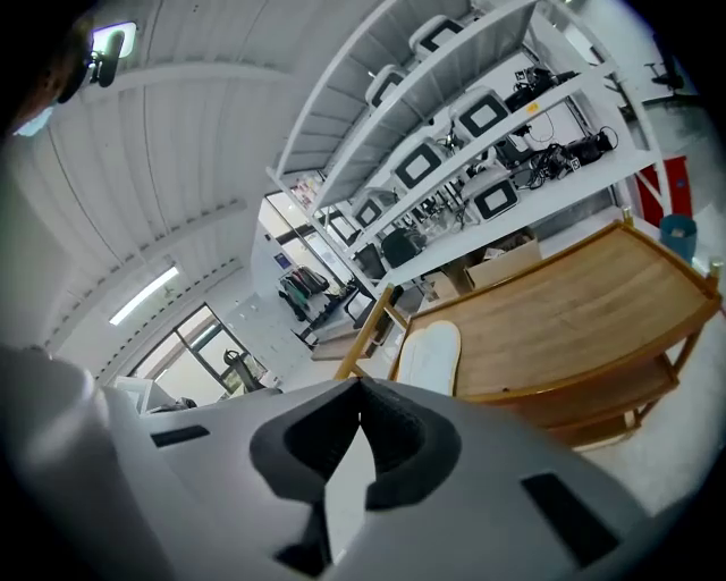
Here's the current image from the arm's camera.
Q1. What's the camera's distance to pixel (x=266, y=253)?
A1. 414.8 centimetres.

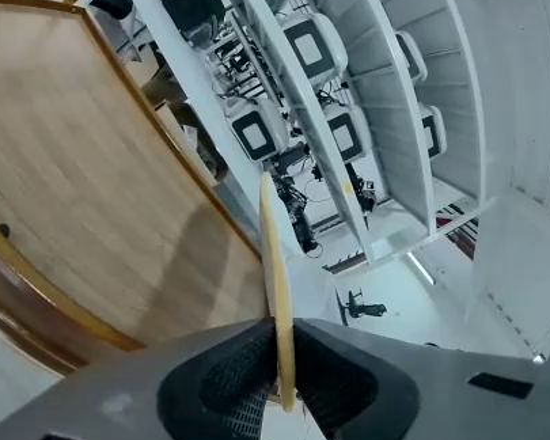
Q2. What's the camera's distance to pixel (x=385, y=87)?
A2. 86.0 centimetres.

